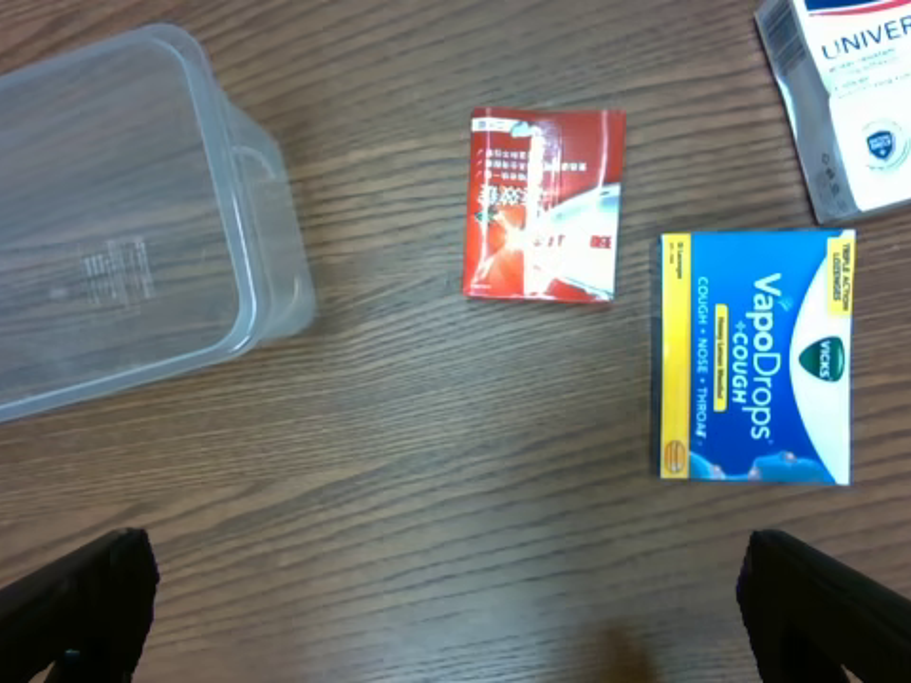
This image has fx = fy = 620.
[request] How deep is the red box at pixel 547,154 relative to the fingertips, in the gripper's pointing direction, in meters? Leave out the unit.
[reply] 0.220
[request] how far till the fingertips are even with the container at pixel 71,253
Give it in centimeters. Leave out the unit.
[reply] 26.9
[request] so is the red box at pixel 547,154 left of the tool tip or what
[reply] Nope.
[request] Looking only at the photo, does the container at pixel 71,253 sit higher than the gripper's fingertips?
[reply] Yep.
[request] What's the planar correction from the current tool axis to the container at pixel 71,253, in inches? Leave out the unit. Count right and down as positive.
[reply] (-8.5, 1.2)
